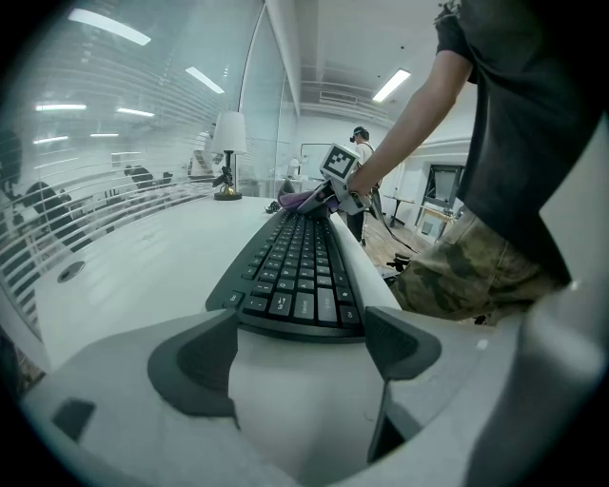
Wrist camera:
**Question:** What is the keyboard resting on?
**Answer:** It is resting on a white desk beside a glass partition.

**Question:** Can you see whether the spot at pixel column 306, row 365 or the spot at pixel column 374, row 239 is farther from the camera?
**Answer:** I'd go with the spot at pixel column 374, row 239.

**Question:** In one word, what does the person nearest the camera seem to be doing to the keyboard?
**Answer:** Wiping

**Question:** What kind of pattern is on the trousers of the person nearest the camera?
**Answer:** Camouflage print

**Question:** Check the photo: how much farther is the spot at pixel column 387, row 149 than the black full-size keyboard located at column 293, row 277?
**Answer:** Estimated 98 millimetres.

**Question:** how far is the spot at pixel column 263, row 186 from the spot at pixel column 322, row 165 in real life
**Answer:** I'd say 1439 millimetres.

